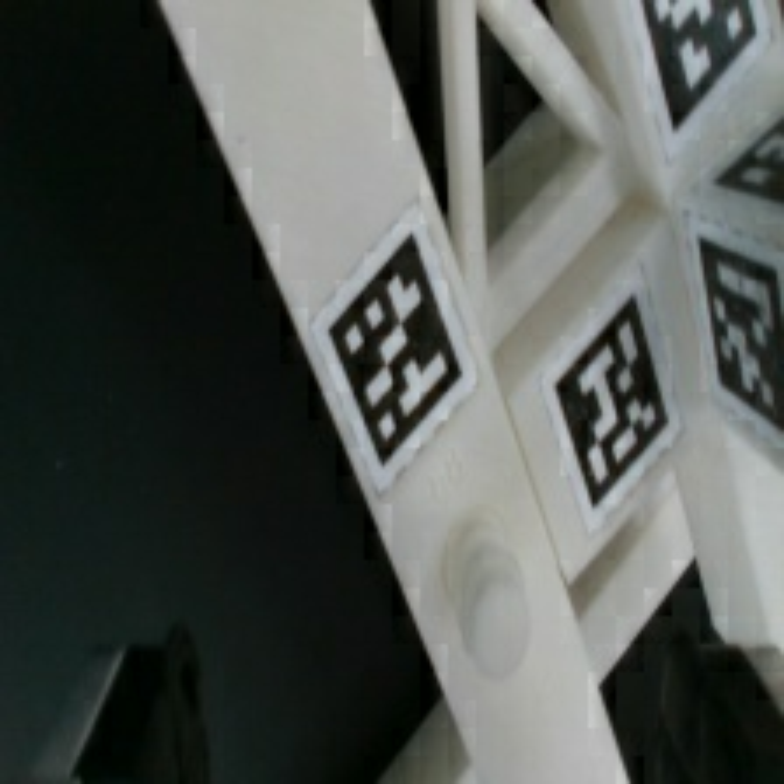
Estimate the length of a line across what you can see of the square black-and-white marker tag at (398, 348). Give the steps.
Real size ≈ 2.6 cm
Edges: (334, 374), (461, 324)
Apparent size = √((461 − 334)² + (374 − 324)²) = 136 px
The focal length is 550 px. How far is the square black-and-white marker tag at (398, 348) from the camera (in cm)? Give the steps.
Distance = focal length × real size ÷ apparent size = 550 × 2.6 ÷ 136 = 10.5 cm
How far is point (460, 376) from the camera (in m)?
0.11
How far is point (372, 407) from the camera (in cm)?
11.1
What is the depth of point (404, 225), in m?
0.11
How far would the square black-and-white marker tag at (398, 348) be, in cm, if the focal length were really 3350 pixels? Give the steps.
Distance = focal length × real size ÷ apparent size = 3350 × 2.6 ÷ 136 = 64.0 cm
